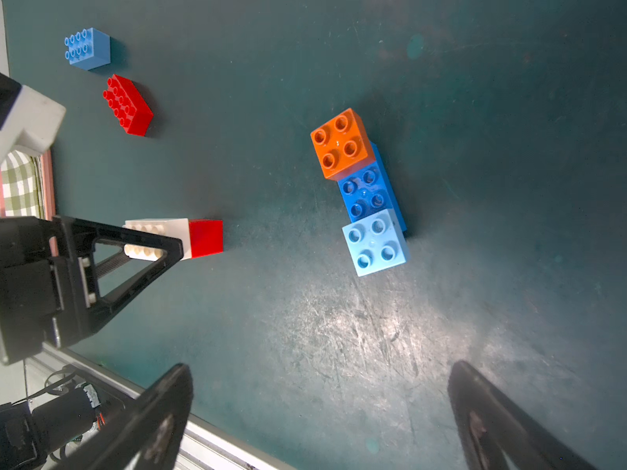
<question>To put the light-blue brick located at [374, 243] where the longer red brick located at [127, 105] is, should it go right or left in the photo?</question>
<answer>Left</answer>
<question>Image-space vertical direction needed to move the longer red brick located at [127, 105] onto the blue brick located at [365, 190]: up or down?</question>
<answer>Down</answer>
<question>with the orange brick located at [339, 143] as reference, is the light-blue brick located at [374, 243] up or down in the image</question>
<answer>Down</answer>
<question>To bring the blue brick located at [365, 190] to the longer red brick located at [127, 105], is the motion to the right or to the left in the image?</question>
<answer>Left</answer>
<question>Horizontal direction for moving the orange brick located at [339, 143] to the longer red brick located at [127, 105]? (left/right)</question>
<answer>Left</answer>
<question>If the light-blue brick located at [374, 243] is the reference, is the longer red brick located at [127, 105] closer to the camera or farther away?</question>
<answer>Farther</answer>
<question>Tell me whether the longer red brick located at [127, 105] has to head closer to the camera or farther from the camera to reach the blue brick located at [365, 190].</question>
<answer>Closer</answer>
